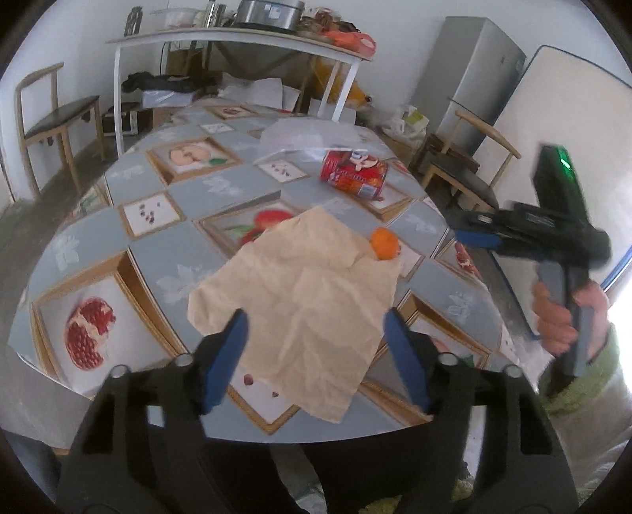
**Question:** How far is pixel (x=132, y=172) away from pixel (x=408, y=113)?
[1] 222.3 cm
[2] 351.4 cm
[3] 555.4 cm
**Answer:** [1] 222.3 cm

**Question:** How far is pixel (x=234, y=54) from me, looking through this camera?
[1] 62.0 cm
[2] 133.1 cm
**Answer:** [2] 133.1 cm

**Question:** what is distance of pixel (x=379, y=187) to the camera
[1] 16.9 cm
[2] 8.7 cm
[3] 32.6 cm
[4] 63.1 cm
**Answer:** [3] 32.6 cm

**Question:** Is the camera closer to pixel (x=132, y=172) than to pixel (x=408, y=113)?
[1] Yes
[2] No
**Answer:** [1] Yes

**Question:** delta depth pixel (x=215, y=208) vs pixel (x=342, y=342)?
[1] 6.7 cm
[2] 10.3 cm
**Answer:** [1] 6.7 cm

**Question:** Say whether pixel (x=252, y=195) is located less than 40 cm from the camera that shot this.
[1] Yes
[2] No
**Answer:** [1] Yes

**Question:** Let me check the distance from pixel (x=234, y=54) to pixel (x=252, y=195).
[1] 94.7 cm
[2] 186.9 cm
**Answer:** [2] 186.9 cm

